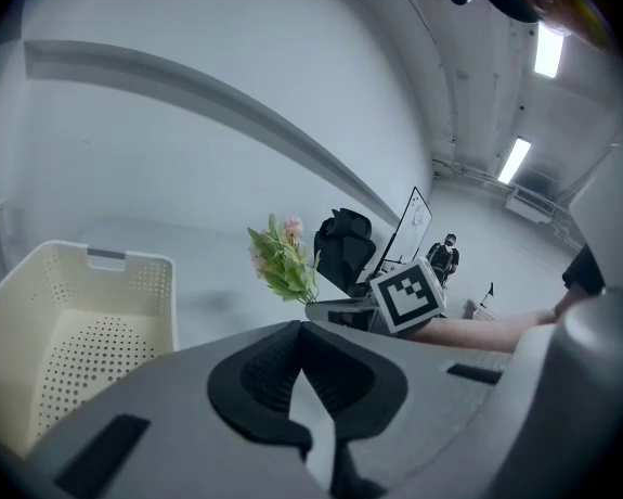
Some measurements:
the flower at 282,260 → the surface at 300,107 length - 101.7 centimeters.
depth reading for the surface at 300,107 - 78.9 centimeters.
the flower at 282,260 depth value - 25.6 centimeters.
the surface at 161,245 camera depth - 46.2 centimeters.
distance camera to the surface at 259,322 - 37.8 centimeters.
